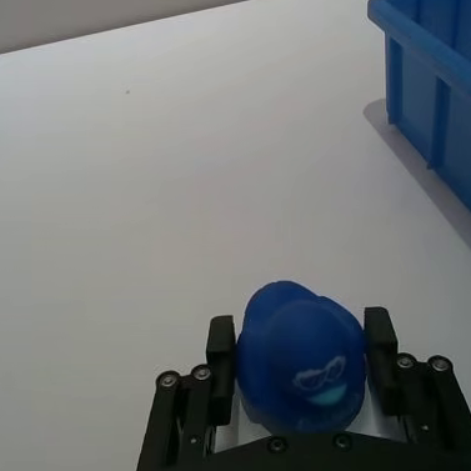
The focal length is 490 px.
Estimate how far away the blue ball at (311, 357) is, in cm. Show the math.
Actual size ≈ 4.0 cm
Endpoints: (237, 357), (365, 357)
Apparent size = 365 − 237 = 128 px
Depth = focal length × actual size / apparent size = 490 × 4.0 / 128 = 15.3 cm
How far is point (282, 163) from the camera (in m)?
0.27
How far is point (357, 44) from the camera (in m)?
0.36
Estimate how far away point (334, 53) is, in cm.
35.6
